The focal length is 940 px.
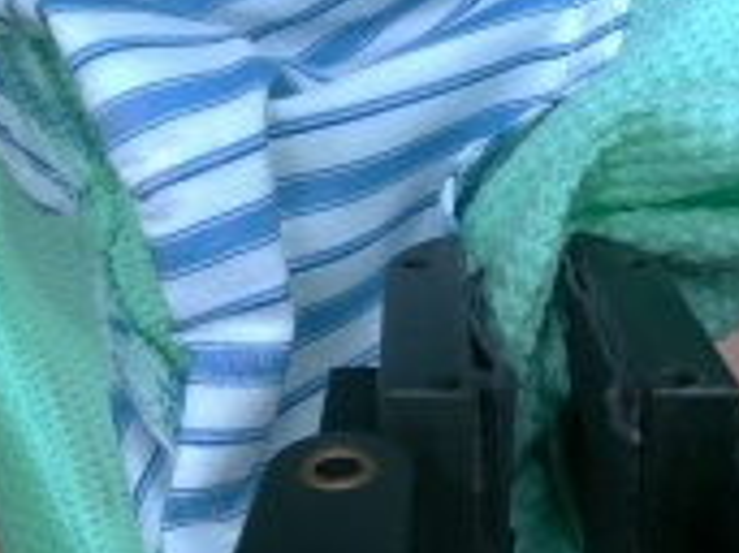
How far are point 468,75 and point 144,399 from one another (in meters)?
0.051

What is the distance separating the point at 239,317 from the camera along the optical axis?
9.2cm

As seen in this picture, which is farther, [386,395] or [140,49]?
[140,49]

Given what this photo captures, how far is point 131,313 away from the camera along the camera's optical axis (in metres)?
0.101

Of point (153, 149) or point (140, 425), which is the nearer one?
point (153, 149)

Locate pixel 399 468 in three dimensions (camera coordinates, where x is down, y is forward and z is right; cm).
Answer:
(1.4, 6.7, 0.2)

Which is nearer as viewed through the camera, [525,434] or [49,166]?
[525,434]

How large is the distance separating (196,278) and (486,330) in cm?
2.8

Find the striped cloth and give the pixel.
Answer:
(343, 10)

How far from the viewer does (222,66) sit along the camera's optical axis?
3.71 inches

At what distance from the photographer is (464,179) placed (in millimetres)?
104

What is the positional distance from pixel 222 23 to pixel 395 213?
3.9 centimetres

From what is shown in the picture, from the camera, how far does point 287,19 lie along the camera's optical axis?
0.122 m

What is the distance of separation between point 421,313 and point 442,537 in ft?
0.068

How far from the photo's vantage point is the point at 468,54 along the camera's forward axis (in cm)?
10.5

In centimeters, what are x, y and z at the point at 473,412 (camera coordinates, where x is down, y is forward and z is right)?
(1.1, 7.3, 0.8)

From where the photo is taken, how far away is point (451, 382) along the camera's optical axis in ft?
0.246

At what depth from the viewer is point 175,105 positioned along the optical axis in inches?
3.54
